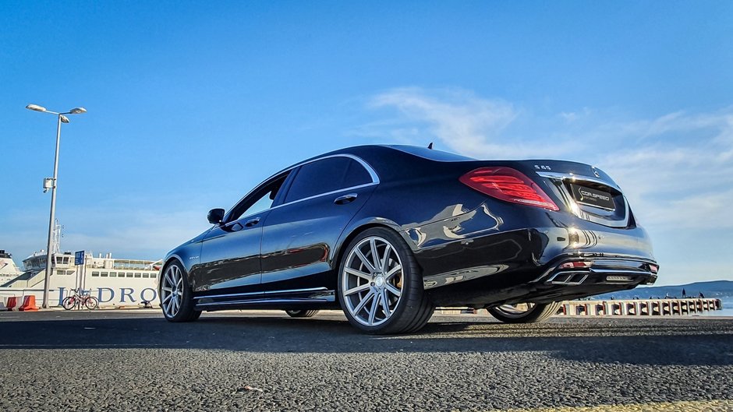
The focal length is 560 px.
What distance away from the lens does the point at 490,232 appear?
3527 millimetres

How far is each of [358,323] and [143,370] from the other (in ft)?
5.95

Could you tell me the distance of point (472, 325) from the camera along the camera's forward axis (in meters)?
5.15

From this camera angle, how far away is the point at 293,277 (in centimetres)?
478

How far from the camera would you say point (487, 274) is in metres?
3.53

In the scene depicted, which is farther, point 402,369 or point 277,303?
point 277,303

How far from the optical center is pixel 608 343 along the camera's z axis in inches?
127

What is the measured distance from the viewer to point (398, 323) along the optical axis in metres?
3.86

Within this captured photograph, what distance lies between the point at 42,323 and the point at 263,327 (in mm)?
3232

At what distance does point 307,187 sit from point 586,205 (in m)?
2.42

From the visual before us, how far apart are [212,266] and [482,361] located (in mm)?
3903

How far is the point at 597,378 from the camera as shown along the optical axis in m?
2.18

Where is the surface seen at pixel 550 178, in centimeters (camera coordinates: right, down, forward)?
(122, -18, 372)

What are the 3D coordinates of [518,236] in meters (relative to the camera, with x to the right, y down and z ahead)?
(0.93, 0.19, 3.43)

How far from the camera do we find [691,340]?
11.2 feet

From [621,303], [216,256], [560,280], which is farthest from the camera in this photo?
[621,303]

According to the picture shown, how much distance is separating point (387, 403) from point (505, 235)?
187cm

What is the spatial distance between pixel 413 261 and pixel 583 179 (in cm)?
131

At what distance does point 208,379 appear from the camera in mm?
2344

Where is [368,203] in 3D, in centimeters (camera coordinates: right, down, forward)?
(1, -2, 426)

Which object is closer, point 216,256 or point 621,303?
point 216,256

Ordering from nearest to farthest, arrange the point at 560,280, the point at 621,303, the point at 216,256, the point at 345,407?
the point at 345,407 → the point at 560,280 → the point at 216,256 → the point at 621,303

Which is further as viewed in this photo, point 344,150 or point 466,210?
point 344,150
